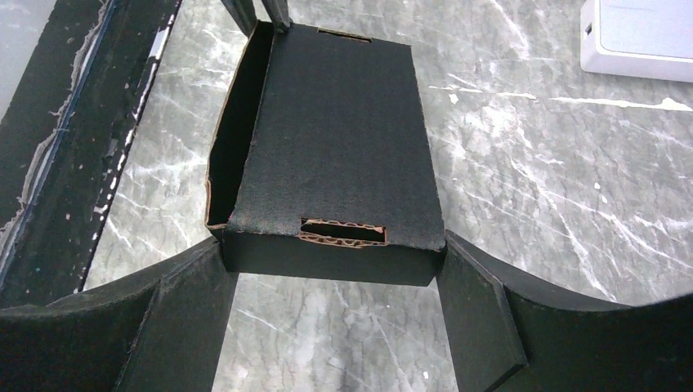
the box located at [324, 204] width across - 85 millimeters.
